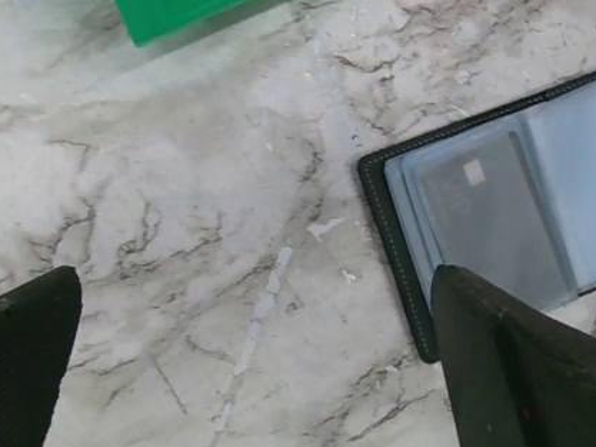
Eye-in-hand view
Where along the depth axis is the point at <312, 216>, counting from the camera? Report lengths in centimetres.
28.6 cm.
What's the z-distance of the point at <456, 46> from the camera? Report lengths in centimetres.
29.3 cm.
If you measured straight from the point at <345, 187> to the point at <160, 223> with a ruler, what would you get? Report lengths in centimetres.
8.5 cm.
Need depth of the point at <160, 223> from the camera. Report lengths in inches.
10.7 in.
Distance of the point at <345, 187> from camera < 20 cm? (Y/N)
N.
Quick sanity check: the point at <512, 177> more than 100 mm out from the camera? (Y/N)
Y.
